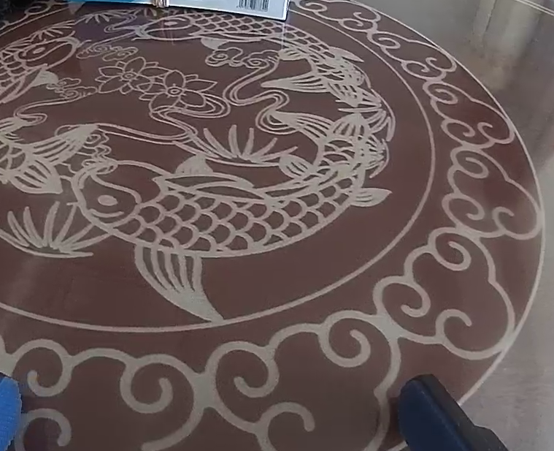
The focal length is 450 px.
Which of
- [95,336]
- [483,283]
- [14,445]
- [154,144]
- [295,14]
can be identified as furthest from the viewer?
[295,14]

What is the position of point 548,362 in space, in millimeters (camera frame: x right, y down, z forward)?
(99, 46, 134)

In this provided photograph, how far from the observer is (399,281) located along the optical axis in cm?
14.7

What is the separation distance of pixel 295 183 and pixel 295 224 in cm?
2.0

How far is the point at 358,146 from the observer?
0.19 m

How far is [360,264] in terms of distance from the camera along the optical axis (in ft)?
0.49

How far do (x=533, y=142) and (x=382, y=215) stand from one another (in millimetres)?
123

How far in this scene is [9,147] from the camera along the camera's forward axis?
0.542 feet

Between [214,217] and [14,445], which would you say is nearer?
[14,445]

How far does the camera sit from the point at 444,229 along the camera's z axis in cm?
16.5

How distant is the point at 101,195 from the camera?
0.15 m

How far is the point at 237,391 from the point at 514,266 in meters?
0.12

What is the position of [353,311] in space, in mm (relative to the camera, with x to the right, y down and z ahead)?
(24, 26, 138)

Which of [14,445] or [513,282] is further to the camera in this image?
[513,282]

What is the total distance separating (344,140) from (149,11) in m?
0.16

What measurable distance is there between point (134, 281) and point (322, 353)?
6.2 cm

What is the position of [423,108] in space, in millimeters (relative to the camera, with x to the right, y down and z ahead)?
(76, -59, 215)

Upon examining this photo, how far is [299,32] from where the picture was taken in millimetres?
250

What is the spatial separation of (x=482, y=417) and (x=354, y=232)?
0.08 meters

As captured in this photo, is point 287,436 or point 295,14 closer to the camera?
point 287,436

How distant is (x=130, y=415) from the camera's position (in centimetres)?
10.8

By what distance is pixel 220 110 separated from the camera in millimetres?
193

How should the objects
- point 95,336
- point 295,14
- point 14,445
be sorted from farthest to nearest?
1. point 295,14
2. point 95,336
3. point 14,445
